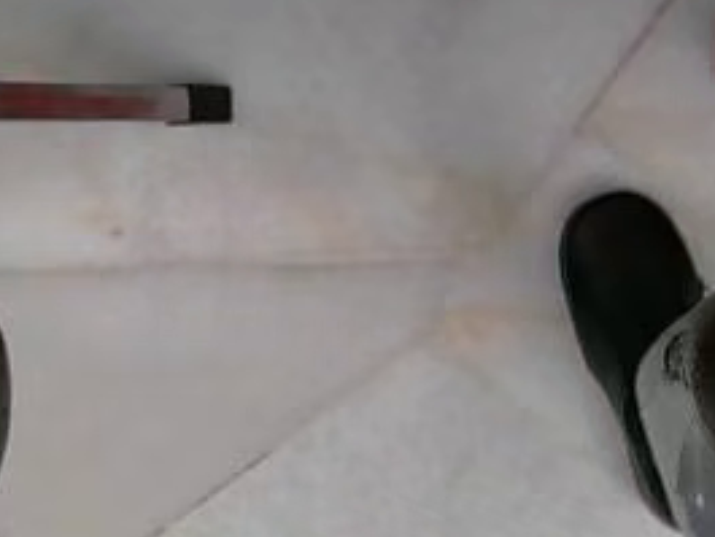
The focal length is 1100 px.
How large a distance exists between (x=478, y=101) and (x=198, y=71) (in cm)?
16.1

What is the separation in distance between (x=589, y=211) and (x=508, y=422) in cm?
12.7

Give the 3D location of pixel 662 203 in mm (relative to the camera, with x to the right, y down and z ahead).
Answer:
(165, -35, 612)

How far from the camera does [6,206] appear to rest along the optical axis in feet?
2.138

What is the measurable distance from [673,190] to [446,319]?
0.465 feet

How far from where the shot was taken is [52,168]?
0.646m

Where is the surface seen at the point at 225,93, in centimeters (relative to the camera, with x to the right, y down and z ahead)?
(-7.6, -10.0, 62.9)

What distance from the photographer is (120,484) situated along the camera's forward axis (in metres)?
0.664

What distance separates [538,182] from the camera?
61.8cm

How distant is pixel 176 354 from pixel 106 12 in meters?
0.205

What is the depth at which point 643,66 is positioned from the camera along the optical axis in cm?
60.5

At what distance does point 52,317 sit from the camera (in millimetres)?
657

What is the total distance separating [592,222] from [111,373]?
11.55 inches

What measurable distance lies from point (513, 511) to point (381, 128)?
0.232 m

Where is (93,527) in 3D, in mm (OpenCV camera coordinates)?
(-164, 160, 670)

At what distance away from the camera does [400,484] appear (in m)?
0.644

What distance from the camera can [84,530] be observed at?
67.0cm

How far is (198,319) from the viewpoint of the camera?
0.647 m
